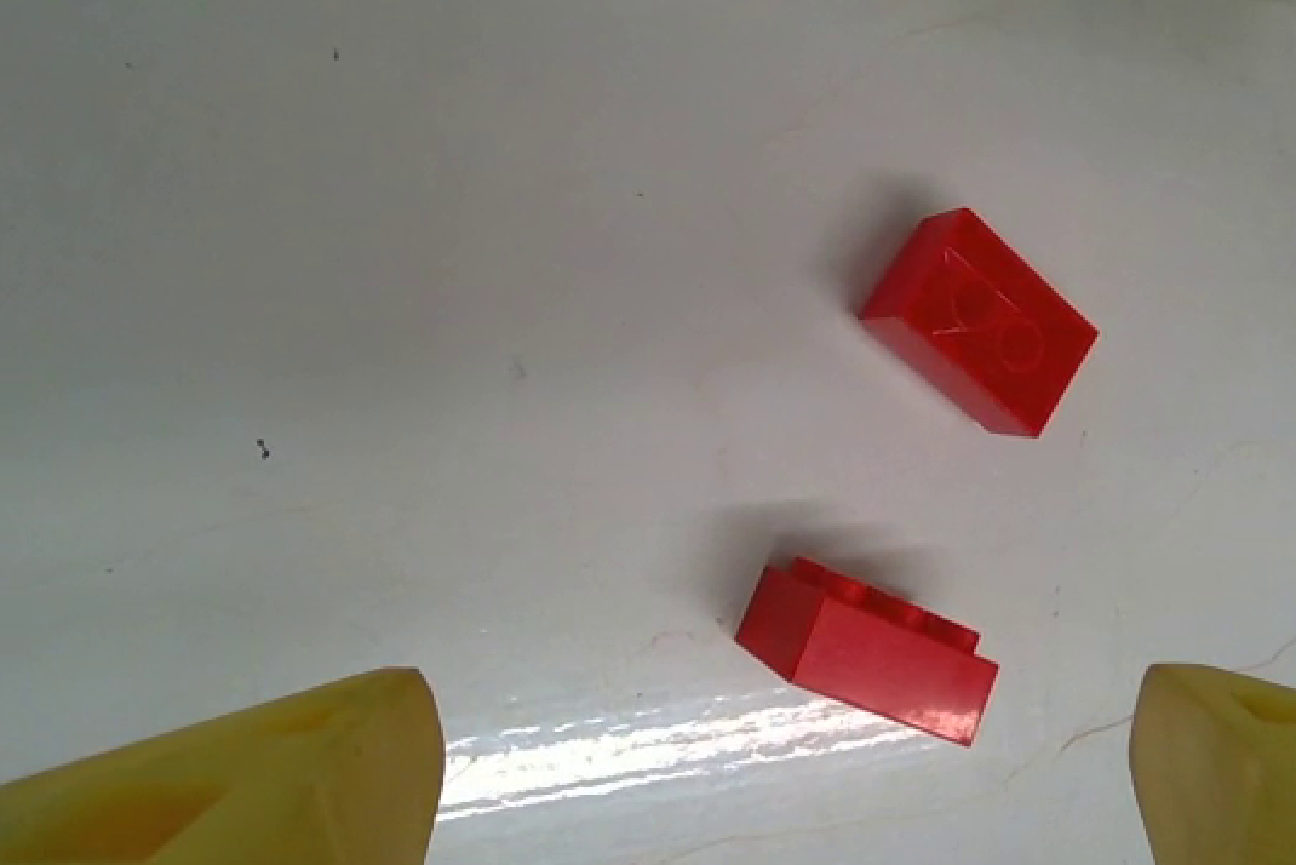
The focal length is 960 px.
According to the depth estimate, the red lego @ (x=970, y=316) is 22 centimeters from the camera.
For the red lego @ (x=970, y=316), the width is 4 centimeters.
